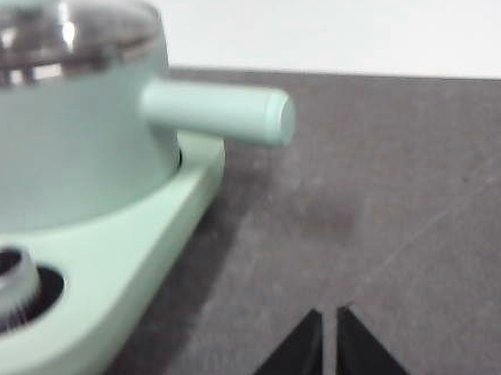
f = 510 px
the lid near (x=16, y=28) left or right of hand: Left
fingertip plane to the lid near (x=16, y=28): 17.8 cm
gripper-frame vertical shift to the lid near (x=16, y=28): 6.0 cm up
